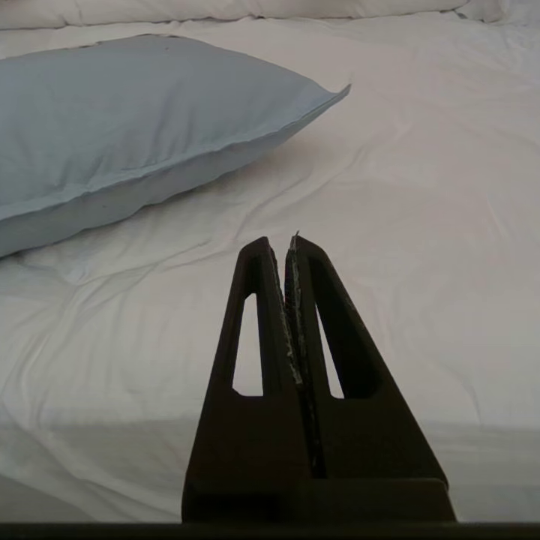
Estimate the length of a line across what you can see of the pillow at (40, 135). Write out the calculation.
Real size ≈ 18.6 cm
Opposite edges: (19, 56), (68, 235)
Apparent size = √((68 - 19)² + (235 - 56)²) = 186 px
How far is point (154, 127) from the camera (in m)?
0.47
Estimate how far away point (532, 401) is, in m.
0.39
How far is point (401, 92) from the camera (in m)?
0.79
